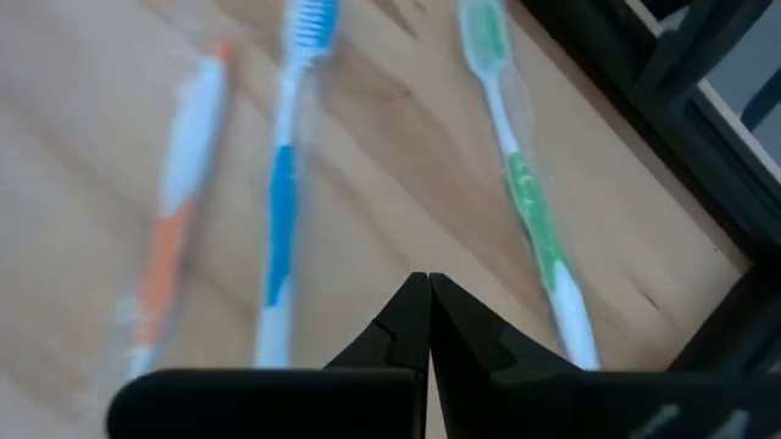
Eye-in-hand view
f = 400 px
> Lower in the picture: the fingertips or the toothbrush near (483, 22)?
In the picture, the fingertips appear lower than the toothbrush near (483, 22).
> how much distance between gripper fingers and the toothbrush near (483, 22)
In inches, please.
The toothbrush near (483, 22) sits 4.7 inches from the gripper's fingertips.
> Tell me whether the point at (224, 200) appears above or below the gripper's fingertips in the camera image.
The point at (224, 200) appears above the gripper's fingertips in the camera image.
